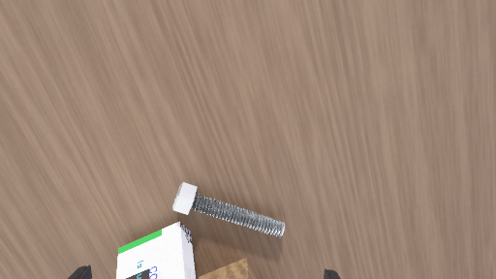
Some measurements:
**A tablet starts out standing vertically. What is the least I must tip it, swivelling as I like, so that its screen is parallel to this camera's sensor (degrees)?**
72

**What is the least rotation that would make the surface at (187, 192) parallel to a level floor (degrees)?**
60

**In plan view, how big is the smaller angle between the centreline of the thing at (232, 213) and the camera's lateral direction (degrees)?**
22

